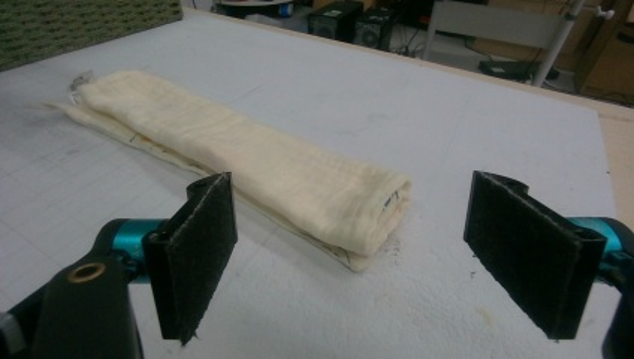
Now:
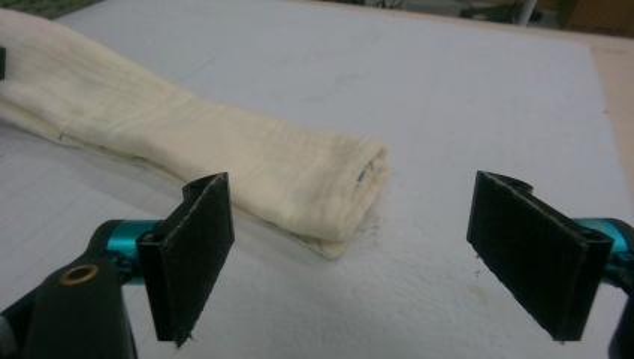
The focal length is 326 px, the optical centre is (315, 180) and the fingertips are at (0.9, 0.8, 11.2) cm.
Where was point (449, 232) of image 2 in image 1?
[460, 260]
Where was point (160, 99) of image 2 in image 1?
[221, 117]
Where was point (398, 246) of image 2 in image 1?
[415, 267]
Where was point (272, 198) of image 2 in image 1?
[309, 212]
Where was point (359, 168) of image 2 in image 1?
[386, 195]
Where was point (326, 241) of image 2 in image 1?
[353, 254]
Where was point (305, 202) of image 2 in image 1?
[337, 218]
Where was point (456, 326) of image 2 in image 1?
[463, 340]
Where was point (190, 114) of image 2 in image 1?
[245, 133]
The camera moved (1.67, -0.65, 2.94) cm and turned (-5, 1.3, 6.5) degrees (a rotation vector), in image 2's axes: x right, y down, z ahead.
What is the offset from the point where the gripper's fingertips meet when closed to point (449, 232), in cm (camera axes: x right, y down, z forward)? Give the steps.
Match in image 1: (460, 260)
Lens distortion: small
Corrected for the turn = (460, 260) rotated by (5, -1.3, -6.5) degrees = (455, 214)
Parallax in y = 214 - 232 = -18 px
Pixels from centre = 214 - 180 = 34 px
Depth = (focal length * move down - pixels from centre * move ahead) / parallax = (326 * (-0.65) - 34 * 2.94) / (-18) = (-211.9 - 99.96) / (-18) = -311.86 / (-18) = 17.3 cm
Right of the camera = (x - centre x) * depth / focal length = (449 - 315) * 17.3 / 326 = 7.1 cm
Down from the camera = (y - centre y) * depth / focal length = (232 - 180) * 17.3 / 326 = 2.8 cm
From the fingertips = (right, down, depth) - fingertips = (7.1, 2.8, 17.3) - (0.9, 0.8, 11.2) = (6.2, 2.0, 6.1) cm
Between the fingers? no
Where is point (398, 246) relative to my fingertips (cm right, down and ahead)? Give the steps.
Match in image 1: (415, 267)
Lens distortion: small
Corrected for the turn = (415, 267) rotated by (5, -1.3, -6.5) degrees = (413, 226)
Parallax in y = 226 - 246 = -20 px
Pixels from centre = 226 - 180 = 46 px
Depth = (focal length * move down - pixels from centre * move ahead) / parallax = (326 * (-0.65) - 46 * 2.94) / (-20) = (-211.9 - 135.24) / (-20) = -347.14 / (-20) = 17.4 cm
Right of the camera = (x - centre x) * depth / focal length = (398 - 315) * 17.4 / 326 = 4.4 cm
Down from the camera = (y - centre y) * depth / focal length = (246 - 180) * 17.4 / 326 = 3.5 cm
From the fingertips = (right, down, depth) - fingertips = (4.4, 3.5, 17.4) - (0.9, 0.8, 11.2) = (3.5, 2.7, 6.2) cm
Between the fingers? no
